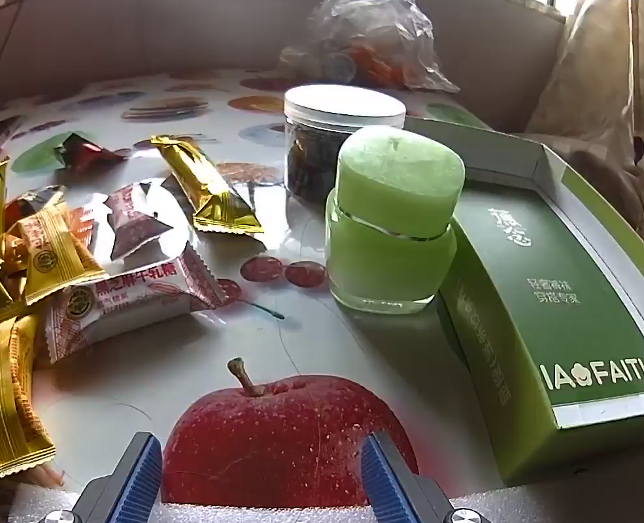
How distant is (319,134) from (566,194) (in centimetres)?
20.2

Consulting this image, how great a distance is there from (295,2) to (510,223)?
52.0 centimetres

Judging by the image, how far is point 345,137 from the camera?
0.677ft

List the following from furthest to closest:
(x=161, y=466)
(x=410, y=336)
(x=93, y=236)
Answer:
(x=93, y=236) → (x=410, y=336) → (x=161, y=466)

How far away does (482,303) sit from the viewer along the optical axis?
0.142 metres

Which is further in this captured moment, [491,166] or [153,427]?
[491,166]

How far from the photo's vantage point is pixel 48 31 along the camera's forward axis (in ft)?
1.590

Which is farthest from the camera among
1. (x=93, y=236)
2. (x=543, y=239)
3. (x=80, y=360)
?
(x=543, y=239)

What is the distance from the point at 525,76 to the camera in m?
0.644

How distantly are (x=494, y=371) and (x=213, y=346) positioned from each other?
105 mm

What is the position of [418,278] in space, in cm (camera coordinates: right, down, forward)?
(3.8, 0.6, 15.4)

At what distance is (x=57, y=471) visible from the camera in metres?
0.096

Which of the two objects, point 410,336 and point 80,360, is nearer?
point 80,360

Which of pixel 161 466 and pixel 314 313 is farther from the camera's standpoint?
pixel 314 313

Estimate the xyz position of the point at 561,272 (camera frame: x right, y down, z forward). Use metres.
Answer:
(0.143, 0.000, 0.210)

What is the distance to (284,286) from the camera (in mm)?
177

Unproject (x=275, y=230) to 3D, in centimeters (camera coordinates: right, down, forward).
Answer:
(-2.4, -1.7, 21.1)

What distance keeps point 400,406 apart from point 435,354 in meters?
0.031

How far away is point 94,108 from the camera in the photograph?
0.410 metres

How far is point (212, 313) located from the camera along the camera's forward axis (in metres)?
0.160

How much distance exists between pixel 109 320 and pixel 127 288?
1.5 centimetres

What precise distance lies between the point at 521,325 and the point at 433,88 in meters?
0.411

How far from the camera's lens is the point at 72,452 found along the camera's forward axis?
0.103 meters
